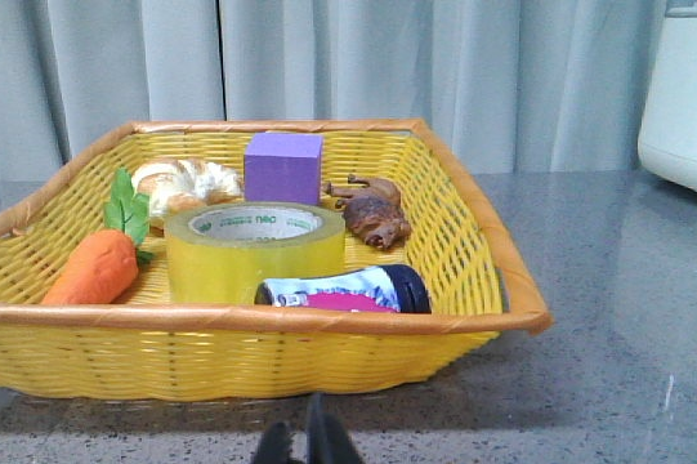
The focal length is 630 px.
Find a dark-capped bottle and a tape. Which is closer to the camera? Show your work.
Dark-capped bottle: at (348, 291), depth ≈ 30.0 cm
Tape: at (254, 245), depth ≈ 34.4 cm
Comparison: 30.0 < 34.4
Closer to the camera: dark-capped bottle
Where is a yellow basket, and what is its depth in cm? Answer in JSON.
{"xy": [208, 347], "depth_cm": 26.4}
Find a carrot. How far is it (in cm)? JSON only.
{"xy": [95, 266], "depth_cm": 38.2}
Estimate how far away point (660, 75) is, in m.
0.612
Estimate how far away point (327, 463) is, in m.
0.094
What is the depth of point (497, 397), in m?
0.307
